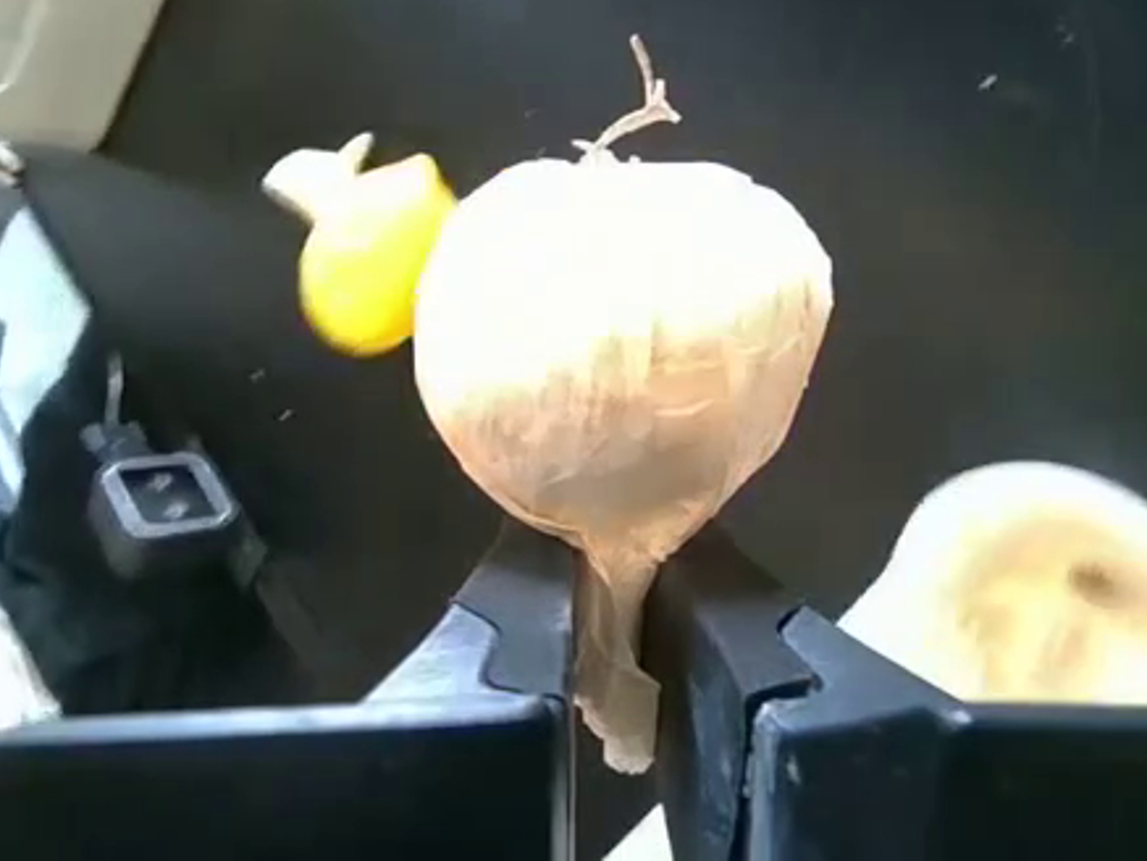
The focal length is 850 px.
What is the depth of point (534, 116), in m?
0.30
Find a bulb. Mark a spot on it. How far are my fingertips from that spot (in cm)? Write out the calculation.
Where the fingertips would meet: pixel (623, 535), depth ≈ 10.9 cm
Bulb: pixel (618, 339), depth ≈ 8.6 cm
Forward = object depth - fingertip depth = 8.6 - 10.9 = -2.3 cm
Right of the fingertips ≈ -0.3 cm
Down from the fingertips ≈ -2.4 cm
Distance = √(forward² + right² + down²) = √((-2.3)² + (-0.3)² + (-2.4)²) = 3.3 cm
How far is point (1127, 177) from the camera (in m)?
0.19
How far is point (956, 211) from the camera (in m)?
0.22
